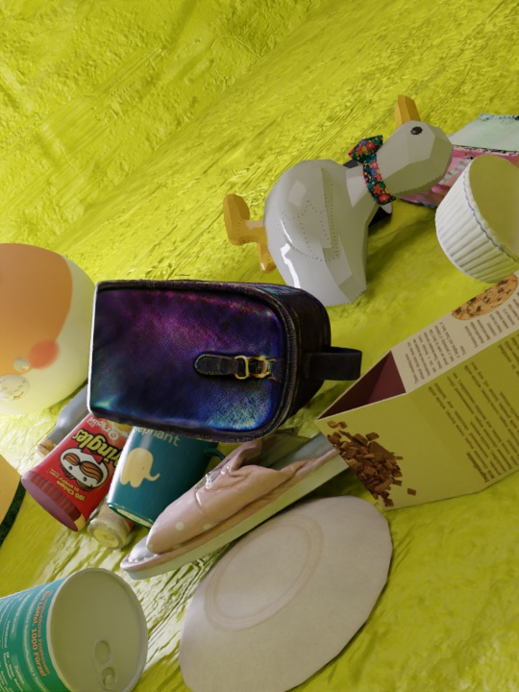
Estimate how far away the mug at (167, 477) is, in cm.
83.9
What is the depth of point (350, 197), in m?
0.940
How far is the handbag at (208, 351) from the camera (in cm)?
77.8
